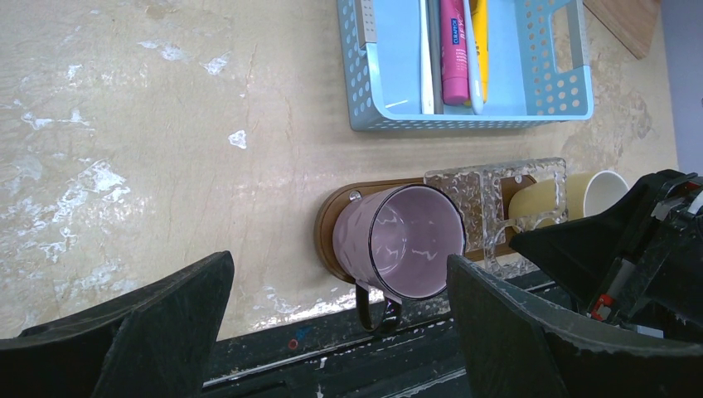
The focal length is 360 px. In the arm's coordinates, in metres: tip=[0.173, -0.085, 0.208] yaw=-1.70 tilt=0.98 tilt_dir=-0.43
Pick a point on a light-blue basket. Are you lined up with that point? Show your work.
Light-blue basket: at (365, 83)
Spot straight below the gripper: (259, 242)
Gap right in the picture ≈ 0.080 m
Gap up in the picture ≈ 0.145 m
Picture right, in the arm's axes = (cos(yaw), sin(yaw)) = (cos(-1.70), sin(-1.70)) = (-0.129, -0.992)
Picture up, in the arm's axes = (-sin(yaw), cos(yaw)) = (0.992, -0.129)
Move = gap right × picture right + gap up × picture up = 0.080 × (-0.129, -0.992) + 0.145 × (0.992, -0.129) = (0.134, -0.098) m
New position = tip + move = (0.173, -0.085) + (0.134, -0.098) = (0.307, -0.183) m
Length of the move = √(0.134² + (-0.098)²) = 0.166 m
Lined up (within 0.02 m)? 0.166 ≥ 0.02, so no
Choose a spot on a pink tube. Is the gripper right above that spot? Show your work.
Pink tube: at (453, 50)
Spot straight below the gripper: (259, 242)
Gap right in the picture ≈ 0.205 m
Gap up in the picture ≈ 0.216 m
Picture right, in the arm's axes = (cos(yaw), sin(yaw)) = (cos(-1.70), sin(-1.70)) = (-0.129, -0.992)
Picture up, in the arm's axes = (-sin(yaw), cos(yaw)) = (0.992, -0.129)
Move = gap right × picture right + gap up × picture up = 0.205 × (-0.129, -0.992) + 0.216 × (0.992, -0.129) = (0.188, -0.231) m
New position = tip + move = (0.173, -0.085) + (0.188, -0.231) = (0.361, -0.316) m
Length of the move = √(0.188² + (-0.231)²) = 0.298 m
Lined up (within 0.02 m)? 0.298 ≥ 0.02, so no
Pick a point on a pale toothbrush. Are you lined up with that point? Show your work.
Pale toothbrush: at (427, 58)
Spot straight below the gripper: (259, 242)
Gap right in the picture ≈ 0.182 m
Gap up in the picture ≈ 0.209 m
Picture right, in the arm's axes = (cos(yaw), sin(yaw)) = (cos(-1.70), sin(-1.70)) = (-0.129, -0.992)
Picture up, in the arm's axes = (-sin(yaw), cos(yaw)) = (0.992, -0.129)
Move = gap right × picture right + gap up × picture up = 0.182 × (-0.129, -0.992) + 0.209 × (0.992, -0.129) = (0.184, -0.208) m
New position = tip + move = (0.173, -0.085) + (0.184, -0.208) = (0.357, -0.293) m
Length of the move = √(0.184² + (-0.208)²) = 0.278 m
Lined up (within 0.02 m)? 0.278 ≥ 0.02, so no
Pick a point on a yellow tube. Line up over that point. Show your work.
Yellow tube: at (479, 41)
Spot straight below the gripper: (259, 242)
Gap right in the picture ≈ 0.238 m
Gap up in the picture ≈ 0.231 m
Picture right, in the arm's axes = (cos(yaw), sin(yaw)) = (cos(-1.70), sin(-1.70)) = (-0.129, -0.992)
Picture up, in the arm's axes = (-sin(yaw), cos(yaw)) = (0.992, -0.129)
Move = gap right × picture right + gap up × picture up = 0.238 × (-0.129, -0.992) + 0.231 × (0.992, -0.129) = (0.198, -0.266) m
New position = tip + move = (0.173, -0.085) + (0.198, -0.266) = (0.371, -0.351) m
Length of the move = √(0.198² + (-0.266)²) = 0.332 m
Lined up to begin with (within 0.02 m)? 0.332 ≥ 0.02, so no
